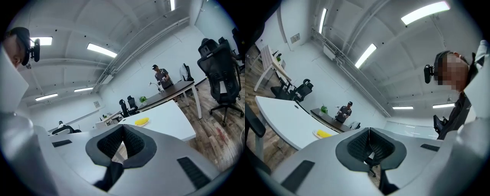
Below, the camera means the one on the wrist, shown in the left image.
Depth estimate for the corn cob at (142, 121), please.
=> 0.6 meters
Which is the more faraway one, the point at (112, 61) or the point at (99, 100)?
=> The point at (99, 100)
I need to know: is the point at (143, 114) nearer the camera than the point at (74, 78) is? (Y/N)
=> Y
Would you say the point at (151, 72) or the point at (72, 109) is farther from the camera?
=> The point at (72, 109)
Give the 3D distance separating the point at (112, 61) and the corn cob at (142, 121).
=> 2.8 meters
